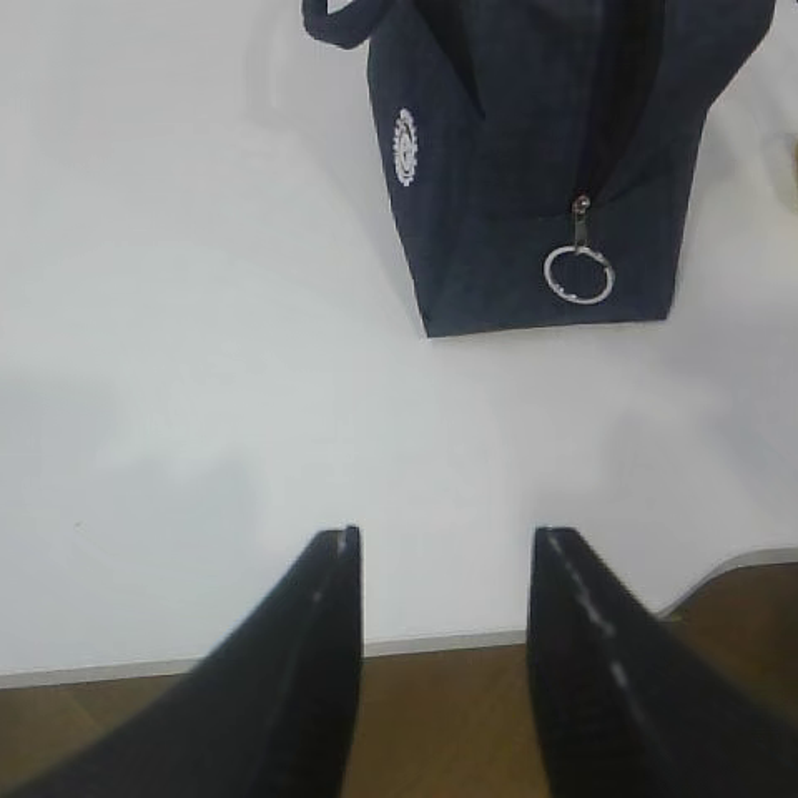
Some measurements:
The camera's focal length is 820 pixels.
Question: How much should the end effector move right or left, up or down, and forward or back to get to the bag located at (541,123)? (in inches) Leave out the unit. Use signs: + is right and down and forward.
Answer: 1.4, -2.1, 8.8

